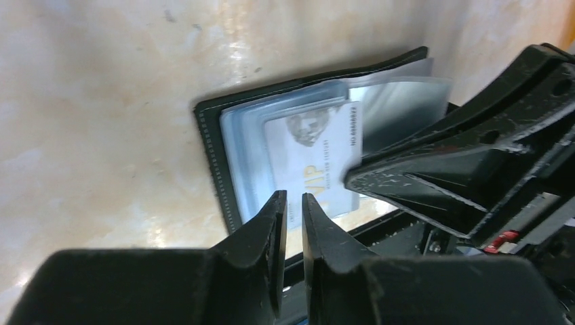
Point 491,237 is how far from the camera?
16.2cm
Can you estimate how far point 491,237 is from point 234,171?
14.7cm
Has point 275,42 got more than 24cm of space between it and the camera?
no
Now determine: point 234,171 or point 332,261, which is farther from the camera?
point 234,171
